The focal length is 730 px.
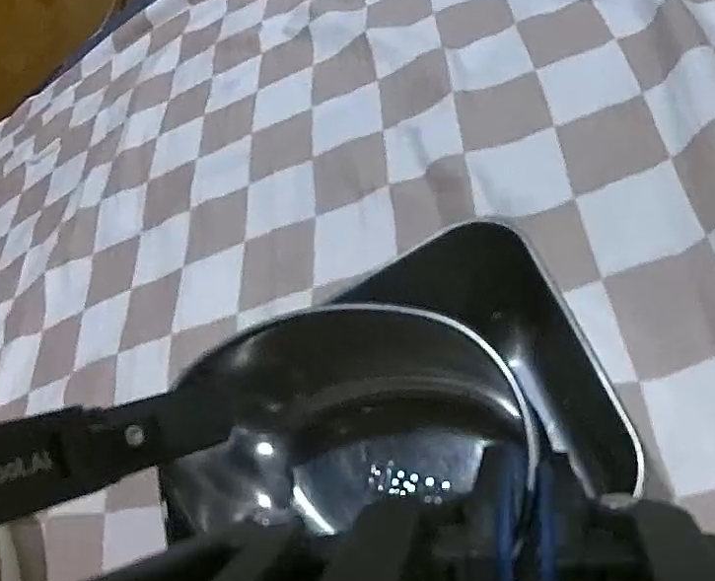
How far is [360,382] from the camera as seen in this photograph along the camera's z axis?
19.5 centimetres

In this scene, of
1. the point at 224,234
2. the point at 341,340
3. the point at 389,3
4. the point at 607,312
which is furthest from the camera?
the point at 389,3

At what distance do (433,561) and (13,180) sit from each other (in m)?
0.542

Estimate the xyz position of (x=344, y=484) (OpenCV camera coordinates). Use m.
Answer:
(-0.005, 0.053, 0.196)

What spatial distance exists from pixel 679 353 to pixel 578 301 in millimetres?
39

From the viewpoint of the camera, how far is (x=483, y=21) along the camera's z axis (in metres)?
0.335

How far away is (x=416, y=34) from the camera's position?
35.4 centimetres

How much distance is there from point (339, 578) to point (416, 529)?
17mm

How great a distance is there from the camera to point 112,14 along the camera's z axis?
1199 millimetres

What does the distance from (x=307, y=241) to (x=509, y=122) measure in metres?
0.097

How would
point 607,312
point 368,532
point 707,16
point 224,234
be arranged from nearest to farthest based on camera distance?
1. point 368,532
2. point 607,312
3. point 707,16
4. point 224,234

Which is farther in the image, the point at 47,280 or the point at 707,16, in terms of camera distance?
the point at 47,280

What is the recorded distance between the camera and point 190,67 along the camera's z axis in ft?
1.538

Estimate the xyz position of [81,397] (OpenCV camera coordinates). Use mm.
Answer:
(-134, 49, 332)

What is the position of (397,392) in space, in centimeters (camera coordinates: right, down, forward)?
(1.0, 2.7, 19.2)

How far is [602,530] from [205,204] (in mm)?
302

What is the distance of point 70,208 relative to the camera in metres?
0.437

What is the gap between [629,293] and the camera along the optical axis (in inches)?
8.54

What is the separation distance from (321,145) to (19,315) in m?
0.213

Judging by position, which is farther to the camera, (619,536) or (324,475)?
(324,475)

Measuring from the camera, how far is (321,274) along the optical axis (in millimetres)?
293

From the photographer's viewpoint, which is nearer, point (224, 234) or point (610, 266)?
point (610, 266)

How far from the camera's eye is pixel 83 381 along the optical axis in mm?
338
